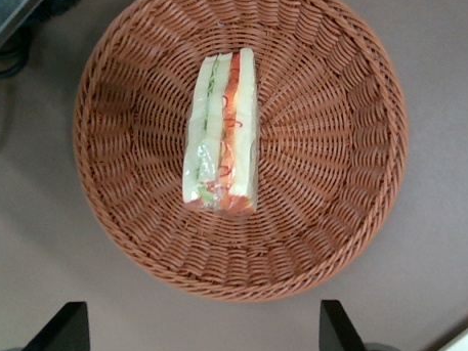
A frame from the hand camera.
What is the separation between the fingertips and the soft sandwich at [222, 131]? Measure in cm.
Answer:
About 16.1 centimetres.
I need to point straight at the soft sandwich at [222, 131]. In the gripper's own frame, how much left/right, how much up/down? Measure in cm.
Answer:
The gripper should go 1.2 centimetres to the left and 6.6 centimetres up.
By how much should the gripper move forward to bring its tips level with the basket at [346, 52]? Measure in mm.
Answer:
The basket at [346, 52] is 198 millimetres ahead.
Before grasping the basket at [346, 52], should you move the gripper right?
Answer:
Yes
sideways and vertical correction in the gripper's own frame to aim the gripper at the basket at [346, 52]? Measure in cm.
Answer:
The in-plane displacement from the gripper axis to the basket at [346, 52] amounts to 9.1 centimetres to the right and 13.0 centimetres up.
